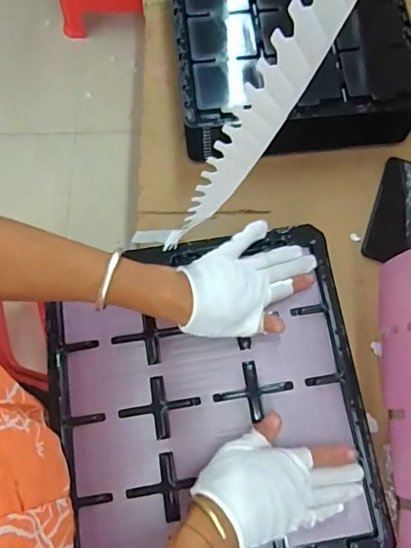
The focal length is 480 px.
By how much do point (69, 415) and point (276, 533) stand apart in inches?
9.76

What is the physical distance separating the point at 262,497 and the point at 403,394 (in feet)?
0.546

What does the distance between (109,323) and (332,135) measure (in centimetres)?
42.2

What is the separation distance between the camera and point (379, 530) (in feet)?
1.565

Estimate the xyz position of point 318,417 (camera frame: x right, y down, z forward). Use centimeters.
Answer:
(12.5, 15.8, 52.1)

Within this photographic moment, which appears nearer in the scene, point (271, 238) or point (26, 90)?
point (271, 238)

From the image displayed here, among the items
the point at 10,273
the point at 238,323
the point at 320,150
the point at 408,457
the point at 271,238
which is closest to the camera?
the point at 10,273

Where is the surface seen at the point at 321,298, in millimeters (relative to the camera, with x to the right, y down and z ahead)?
(136, 29, 559)

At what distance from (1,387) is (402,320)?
1.218ft

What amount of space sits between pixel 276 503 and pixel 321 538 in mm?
100

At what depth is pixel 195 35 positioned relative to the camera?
0.703 m

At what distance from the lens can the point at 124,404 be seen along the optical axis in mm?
534

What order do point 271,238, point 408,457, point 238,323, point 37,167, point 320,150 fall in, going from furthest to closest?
point 37,167, point 320,150, point 271,238, point 238,323, point 408,457

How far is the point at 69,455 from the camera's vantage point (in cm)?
52.0

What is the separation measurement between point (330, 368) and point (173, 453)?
19.6cm

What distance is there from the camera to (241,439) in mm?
486

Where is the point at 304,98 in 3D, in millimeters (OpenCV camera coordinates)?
(135, -238, 654)

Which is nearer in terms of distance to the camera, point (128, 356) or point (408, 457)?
point (408, 457)

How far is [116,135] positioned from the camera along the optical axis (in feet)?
5.308

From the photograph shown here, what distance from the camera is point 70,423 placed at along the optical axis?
0.529m

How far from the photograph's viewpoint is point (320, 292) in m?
0.561

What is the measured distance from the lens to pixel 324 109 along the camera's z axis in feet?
2.179

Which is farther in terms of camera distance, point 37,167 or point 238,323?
point 37,167
